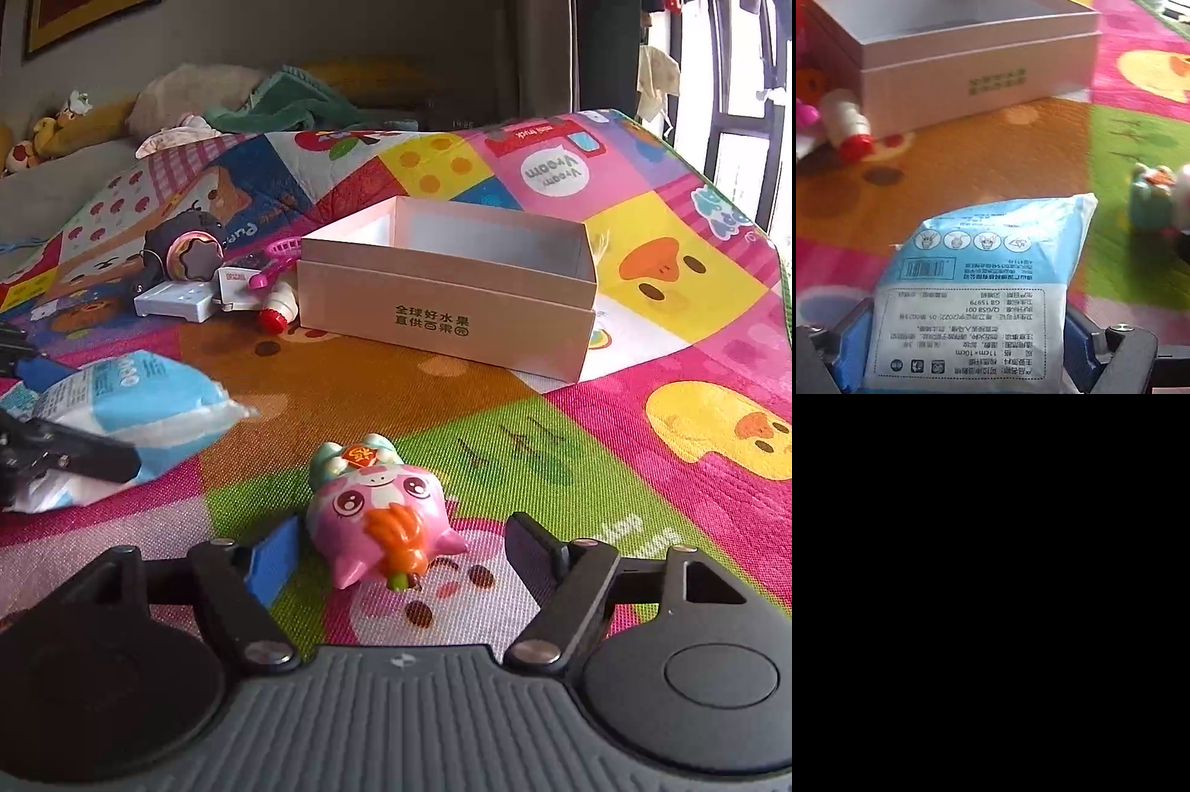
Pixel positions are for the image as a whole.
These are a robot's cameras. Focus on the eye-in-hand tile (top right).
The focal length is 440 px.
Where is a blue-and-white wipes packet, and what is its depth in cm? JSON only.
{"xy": [975, 277], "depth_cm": 12.8}
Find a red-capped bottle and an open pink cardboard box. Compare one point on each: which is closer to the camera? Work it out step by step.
Red-capped bottle: at (846, 119), depth ≈ 25.6 cm
Open pink cardboard box: at (981, 90), depth ≈ 30.2 cm
Depths: 25.6 < 30.2
Closer: red-capped bottle
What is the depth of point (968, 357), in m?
0.112
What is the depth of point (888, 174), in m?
0.259
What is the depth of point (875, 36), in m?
0.421
